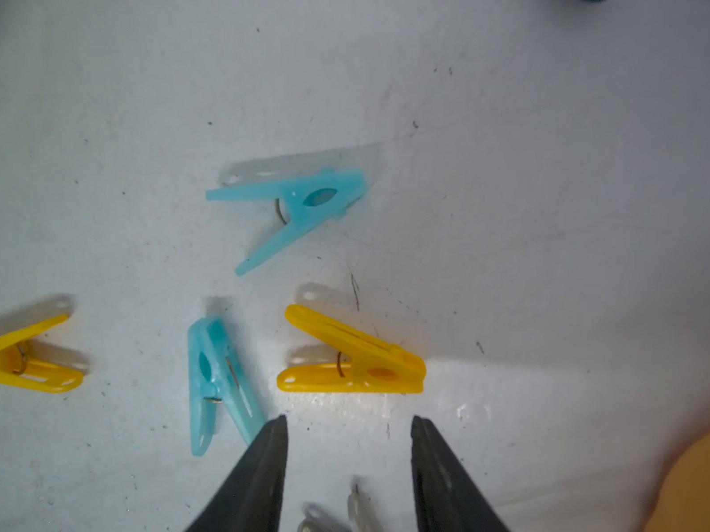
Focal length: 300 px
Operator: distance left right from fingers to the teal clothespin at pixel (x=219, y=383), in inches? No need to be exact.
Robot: 2 in left
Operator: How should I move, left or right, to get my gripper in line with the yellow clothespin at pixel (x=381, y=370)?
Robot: right
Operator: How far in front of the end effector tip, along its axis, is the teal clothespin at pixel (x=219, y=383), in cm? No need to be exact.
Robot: about 2 cm
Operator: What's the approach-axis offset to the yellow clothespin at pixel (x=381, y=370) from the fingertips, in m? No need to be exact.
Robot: about 0.02 m
